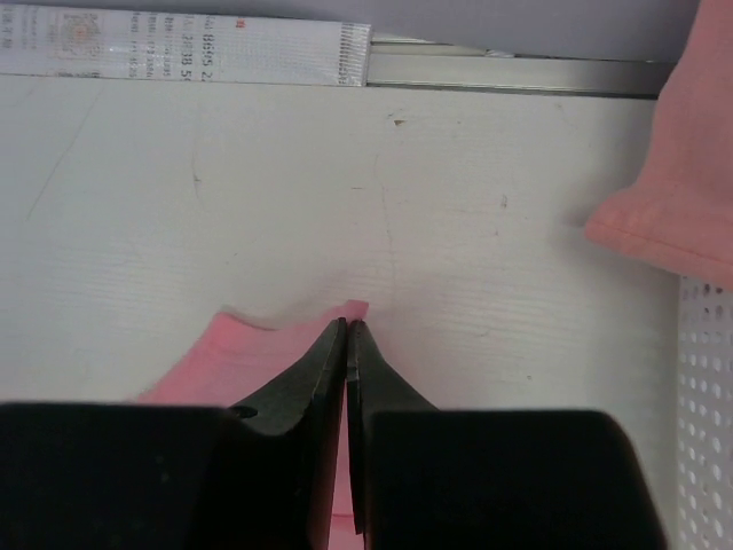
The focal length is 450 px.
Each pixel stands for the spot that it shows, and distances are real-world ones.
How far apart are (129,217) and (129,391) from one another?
111mm

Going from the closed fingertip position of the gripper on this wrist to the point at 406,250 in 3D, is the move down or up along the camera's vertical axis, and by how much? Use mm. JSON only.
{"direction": "up", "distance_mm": 35}

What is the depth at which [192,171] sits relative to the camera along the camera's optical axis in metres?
0.288

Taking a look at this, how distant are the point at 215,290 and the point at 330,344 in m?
0.178

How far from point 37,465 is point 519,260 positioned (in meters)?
0.257

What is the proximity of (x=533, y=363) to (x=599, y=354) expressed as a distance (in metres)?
0.037

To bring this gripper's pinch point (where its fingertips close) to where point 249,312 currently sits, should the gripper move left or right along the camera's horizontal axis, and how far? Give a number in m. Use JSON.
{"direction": "left", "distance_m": 0.066}

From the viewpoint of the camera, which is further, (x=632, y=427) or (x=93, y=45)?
(x=93, y=45)

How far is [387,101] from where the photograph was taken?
0.912 feet

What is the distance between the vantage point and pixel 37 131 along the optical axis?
302 millimetres

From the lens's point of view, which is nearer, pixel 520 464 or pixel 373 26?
pixel 520 464

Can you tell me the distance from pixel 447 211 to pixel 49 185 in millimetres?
263

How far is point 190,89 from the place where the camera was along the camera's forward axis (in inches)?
11.49

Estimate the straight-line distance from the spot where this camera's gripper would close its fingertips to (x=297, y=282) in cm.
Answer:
13.0

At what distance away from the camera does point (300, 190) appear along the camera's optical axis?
0.915 ft

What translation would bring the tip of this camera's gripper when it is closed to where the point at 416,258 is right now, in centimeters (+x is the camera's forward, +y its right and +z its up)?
(11.8, 3.6, 3.1)

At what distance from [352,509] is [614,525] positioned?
4.1 cm

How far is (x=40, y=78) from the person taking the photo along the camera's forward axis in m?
0.304

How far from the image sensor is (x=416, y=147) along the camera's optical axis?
0.274 meters

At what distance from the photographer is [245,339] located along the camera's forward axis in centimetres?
27.5

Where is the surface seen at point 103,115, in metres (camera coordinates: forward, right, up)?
(0.297, -0.176, 0.112)

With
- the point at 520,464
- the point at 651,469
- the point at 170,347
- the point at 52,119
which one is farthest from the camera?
the point at 52,119

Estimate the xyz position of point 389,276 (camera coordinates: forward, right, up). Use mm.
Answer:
(268, 14, 3)

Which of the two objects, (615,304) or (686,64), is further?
(615,304)

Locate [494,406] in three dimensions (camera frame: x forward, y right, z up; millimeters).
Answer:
(256, 73, -71)

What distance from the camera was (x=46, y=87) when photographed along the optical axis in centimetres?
30.2

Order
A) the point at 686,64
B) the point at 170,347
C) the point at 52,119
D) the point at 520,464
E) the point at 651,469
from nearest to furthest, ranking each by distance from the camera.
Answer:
the point at 520,464 → the point at 686,64 → the point at 651,469 → the point at 170,347 → the point at 52,119
